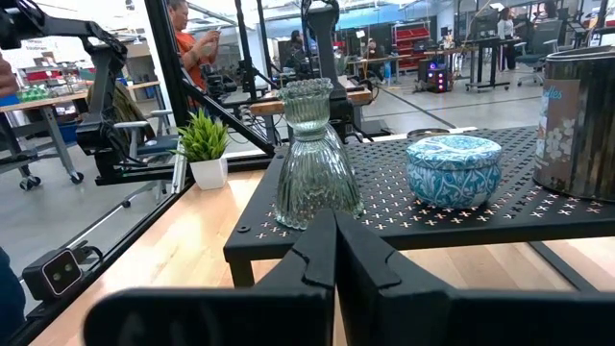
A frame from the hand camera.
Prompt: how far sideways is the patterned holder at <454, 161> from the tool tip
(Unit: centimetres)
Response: right by 8.0 centimetres

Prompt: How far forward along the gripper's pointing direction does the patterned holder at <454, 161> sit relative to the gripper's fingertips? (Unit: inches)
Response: 3.4 inches

